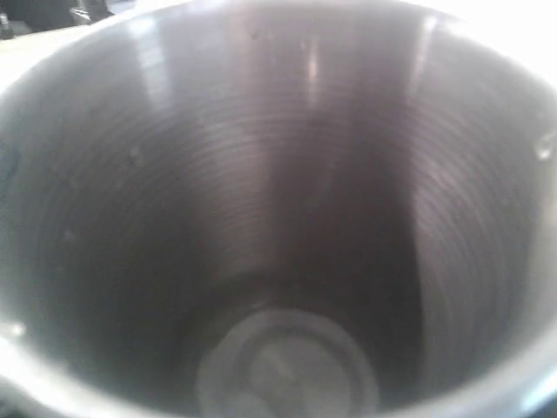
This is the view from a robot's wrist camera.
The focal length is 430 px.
1. Give the depth of the spot at pixel <542, 22> relative to the camera.
498 millimetres
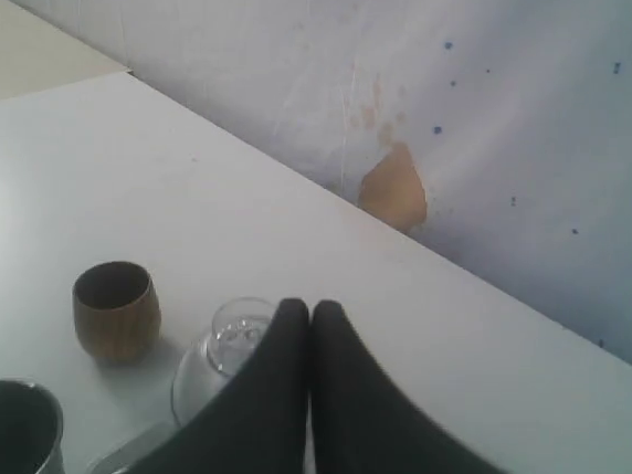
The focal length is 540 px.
2. Give the depth of the spot at pixel <165, 408> relative to the camera.
476 millimetres
